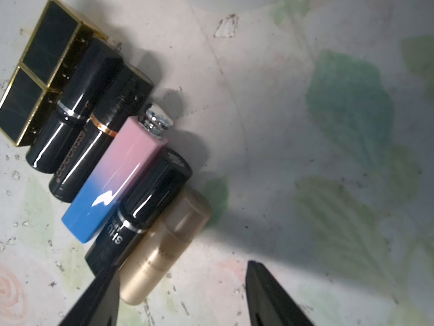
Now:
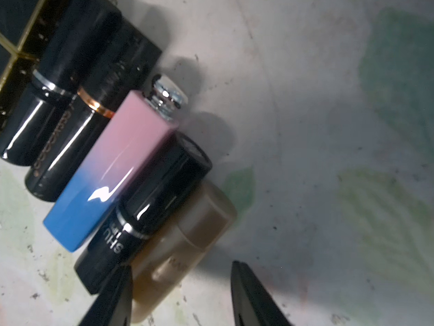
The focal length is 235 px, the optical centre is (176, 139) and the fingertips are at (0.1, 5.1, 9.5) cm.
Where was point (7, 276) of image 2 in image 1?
[31, 266]
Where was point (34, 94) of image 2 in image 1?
[58, 118]
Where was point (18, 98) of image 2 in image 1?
[46, 121]
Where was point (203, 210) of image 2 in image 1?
[184, 210]
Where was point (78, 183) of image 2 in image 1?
[89, 187]
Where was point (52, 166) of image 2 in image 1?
[70, 174]
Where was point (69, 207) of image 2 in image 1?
[81, 207]
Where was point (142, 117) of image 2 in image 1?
[137, 136]
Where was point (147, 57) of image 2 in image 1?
[142, 91]
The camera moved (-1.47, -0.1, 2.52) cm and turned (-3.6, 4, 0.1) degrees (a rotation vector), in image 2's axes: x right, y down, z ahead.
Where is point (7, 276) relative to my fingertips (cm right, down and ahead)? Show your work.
Same point in image 1: (31, 266)
Lens distortion: small
With the camera's turn undone = (31, 266) rotated by (3.6, -4, -0.1) degrees = (13, 253)
Disparity in y = 253 - 276 = -23 px
Pixels from centre = 253 - 139 = 114 px
Depth = (focal length × move down - pixels from centre × move ahead) / disparity = (235 × (-0.1) - 114 × 2.52) / (-23) = (-23.5 - 287.28) / (-23) = -310.78 / (-23) = 13.5 cm
Right of the camera ≈ -9.8 cm
Down from the camera ≈ 7.3 cm
From the fingertips = (right, down, depth) - fingertips = (-9.8, 7.3, 13.5) - (0.1, 5.1, 9.5) = (-9.9, 2.2, 4.0) cm
Is that point where the fingertips would close? no
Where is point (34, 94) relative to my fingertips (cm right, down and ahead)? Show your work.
Same point in image 1: (58, 118)
Lens distortion: small
With the camera's turn undone = (58, 118) rotated by (3.6, -4, -0.1) degrees = (36, 102)
Disparity in y = 102 - 94 = 8 px, too small to triangulate
Depth by eye ≈ 9.2 cm
Right of the camera = (x - centre x) × depth / focal length = (34 - 176) × 9.2 / 235 = -5.6 cm
Down from the camera = (y - centre y) × depth / focal length = (94 - 139) × 9.2 / 235 = -1.8 cm
From the fingertips = (right, down, depth) - fingertips = (-5.6, -1.8, 9.2) - (0.1, 5.1, 9.5) = (-5.7, -6.9, -0.3) cm
Is that point where the fingertips would close? no
